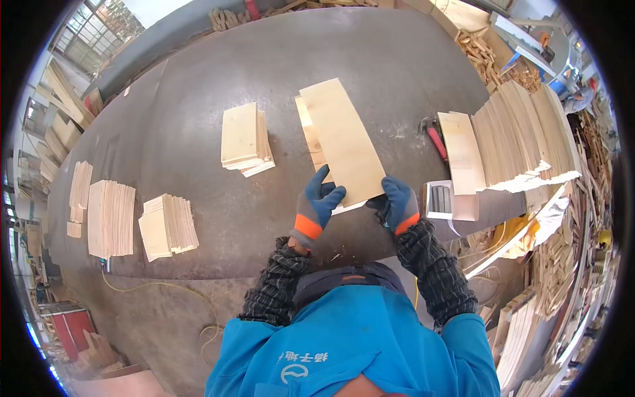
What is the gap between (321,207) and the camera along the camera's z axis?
40.3 centimetres

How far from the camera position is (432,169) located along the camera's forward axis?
677 millimetres

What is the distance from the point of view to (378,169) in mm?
439

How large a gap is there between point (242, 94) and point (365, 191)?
0.730 metres

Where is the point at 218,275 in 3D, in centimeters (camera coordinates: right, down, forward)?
(-38.6, 28.0, 68.0)

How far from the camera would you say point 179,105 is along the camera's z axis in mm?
807

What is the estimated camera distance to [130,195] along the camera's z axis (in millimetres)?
709

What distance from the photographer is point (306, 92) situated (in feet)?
1.639

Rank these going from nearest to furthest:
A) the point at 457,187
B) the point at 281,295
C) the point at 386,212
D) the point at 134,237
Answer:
the point at 281,295
the point at 386,212
the point at 457,187
the point at 134,237

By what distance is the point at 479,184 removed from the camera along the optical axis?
0.634 meters

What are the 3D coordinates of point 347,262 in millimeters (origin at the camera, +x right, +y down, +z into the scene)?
(99, 203, 669)

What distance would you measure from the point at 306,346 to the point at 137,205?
1.072m

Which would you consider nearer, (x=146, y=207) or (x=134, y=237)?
(x=146, y=207)

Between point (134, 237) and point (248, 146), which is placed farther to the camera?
point (134, 237)

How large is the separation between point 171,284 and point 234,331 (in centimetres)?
177.3

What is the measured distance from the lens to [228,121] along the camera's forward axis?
1.831 feet

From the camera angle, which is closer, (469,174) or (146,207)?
(146,207)

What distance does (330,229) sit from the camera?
2.188ft

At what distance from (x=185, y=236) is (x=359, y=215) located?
619mm

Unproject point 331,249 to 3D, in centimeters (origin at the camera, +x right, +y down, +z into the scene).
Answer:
(4.3, 15.5, 66.6)

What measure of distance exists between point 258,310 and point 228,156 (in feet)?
1.365

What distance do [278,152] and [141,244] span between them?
33.31 inches

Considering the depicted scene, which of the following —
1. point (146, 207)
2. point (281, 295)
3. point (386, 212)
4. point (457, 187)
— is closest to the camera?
point (281, 295)
